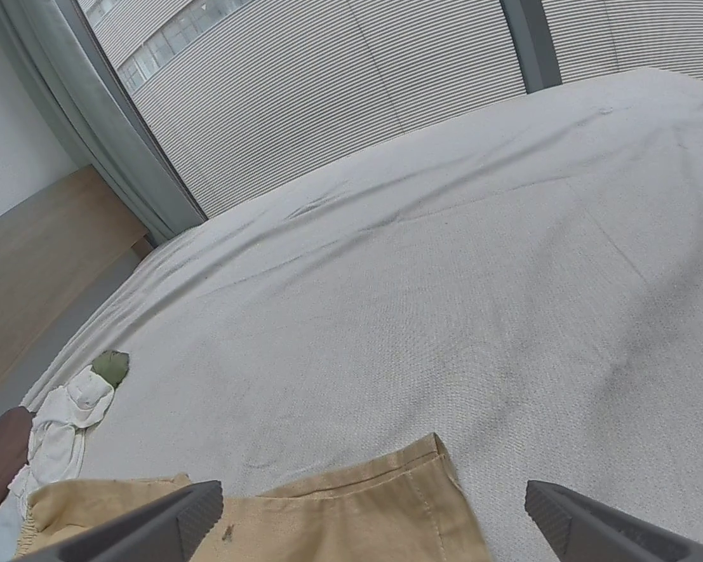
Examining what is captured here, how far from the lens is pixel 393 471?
0.484 feet

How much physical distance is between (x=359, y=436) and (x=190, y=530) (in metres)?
0.138

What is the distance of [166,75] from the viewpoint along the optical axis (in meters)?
1.078

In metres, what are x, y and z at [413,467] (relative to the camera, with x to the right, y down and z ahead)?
(0.030, 0.091, 0.144)

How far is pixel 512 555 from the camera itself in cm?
10.0

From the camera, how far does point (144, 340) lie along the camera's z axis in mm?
527

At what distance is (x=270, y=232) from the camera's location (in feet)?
2.070

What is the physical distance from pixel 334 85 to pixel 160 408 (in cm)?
108.8

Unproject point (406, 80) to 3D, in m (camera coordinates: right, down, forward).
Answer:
(0.171, -0.664, 1.008)

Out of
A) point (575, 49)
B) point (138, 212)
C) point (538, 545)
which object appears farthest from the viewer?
point (138, 212)

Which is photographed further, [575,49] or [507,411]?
[575,49]

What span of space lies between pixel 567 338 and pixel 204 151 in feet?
4.534

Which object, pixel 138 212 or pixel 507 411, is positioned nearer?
pixel 507 411

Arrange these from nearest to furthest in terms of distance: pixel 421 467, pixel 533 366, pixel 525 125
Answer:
pixel 421 467, pixel 533 366, pixel 525 125

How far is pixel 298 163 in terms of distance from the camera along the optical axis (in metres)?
1.204

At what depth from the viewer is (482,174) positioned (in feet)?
1.420

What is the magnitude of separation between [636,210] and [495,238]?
0.453 feet

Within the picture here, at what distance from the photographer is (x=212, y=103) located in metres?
1.123

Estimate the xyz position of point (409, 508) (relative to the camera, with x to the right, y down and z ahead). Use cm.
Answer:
(2.7, 10.7, 13.3)

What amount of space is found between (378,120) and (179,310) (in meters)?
0.897

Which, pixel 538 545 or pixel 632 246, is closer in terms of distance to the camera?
pixel 538 545

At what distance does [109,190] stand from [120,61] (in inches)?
20.80

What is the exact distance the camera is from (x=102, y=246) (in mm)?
1107
